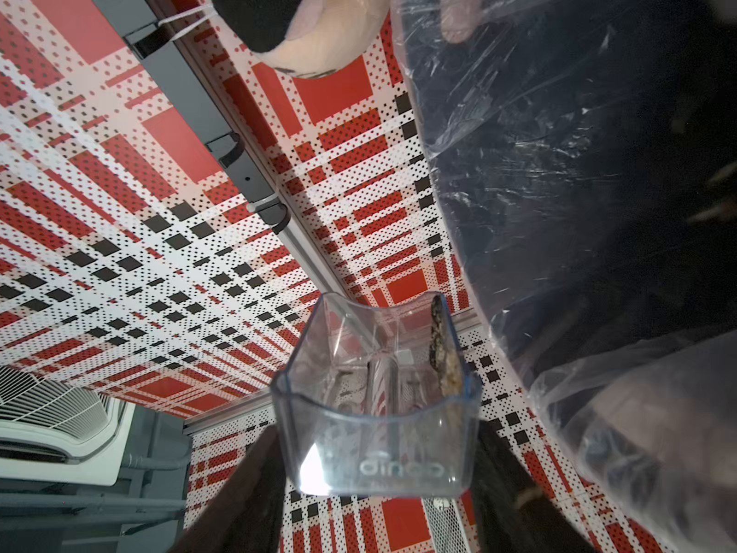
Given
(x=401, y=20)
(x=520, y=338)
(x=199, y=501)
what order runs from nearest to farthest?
(x=401, y=20)
(x=520, y=338)
(x=199, y=501)

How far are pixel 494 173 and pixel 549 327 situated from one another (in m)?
0.11

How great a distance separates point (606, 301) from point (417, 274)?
392 mm

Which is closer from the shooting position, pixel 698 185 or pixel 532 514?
pixel 532 514

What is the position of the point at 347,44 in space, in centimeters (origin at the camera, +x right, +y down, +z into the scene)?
(-1.3, -13.7, 19.4)

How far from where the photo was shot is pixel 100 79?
263 millimetres

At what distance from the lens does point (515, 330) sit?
0.20 meters

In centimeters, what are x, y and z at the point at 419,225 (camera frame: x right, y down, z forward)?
(8.1, -7.6, 48.6)

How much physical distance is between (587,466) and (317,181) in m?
0.35

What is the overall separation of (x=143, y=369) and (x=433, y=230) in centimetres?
57.5

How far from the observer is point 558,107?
194 millimetres

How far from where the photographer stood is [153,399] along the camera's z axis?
0.67 m

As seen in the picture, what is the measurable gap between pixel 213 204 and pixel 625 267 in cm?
39.1

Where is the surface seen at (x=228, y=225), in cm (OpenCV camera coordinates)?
(-17.6, -6.0, 39.4)

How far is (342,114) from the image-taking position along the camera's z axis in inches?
13.34

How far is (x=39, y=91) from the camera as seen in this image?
0.849 feet

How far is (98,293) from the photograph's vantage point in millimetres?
421

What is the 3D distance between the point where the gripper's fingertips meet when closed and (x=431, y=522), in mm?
529

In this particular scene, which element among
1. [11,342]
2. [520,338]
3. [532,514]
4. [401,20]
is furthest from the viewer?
[11,342]

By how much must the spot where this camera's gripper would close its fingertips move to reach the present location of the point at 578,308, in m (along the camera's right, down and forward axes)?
(0.126, -0.031, 0.091)

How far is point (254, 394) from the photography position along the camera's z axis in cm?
76.3

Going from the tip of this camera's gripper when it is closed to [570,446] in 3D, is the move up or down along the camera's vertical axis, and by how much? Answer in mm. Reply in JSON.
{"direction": "down", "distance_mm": 22}

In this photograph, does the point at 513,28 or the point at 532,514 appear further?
the point at 513,28

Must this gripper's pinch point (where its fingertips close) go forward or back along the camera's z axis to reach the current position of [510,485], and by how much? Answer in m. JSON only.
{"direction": "back", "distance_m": 0.027}

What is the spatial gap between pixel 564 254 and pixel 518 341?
6.3 centimetres

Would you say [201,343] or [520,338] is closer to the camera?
[520,338]

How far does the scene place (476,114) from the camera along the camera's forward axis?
20.4cm
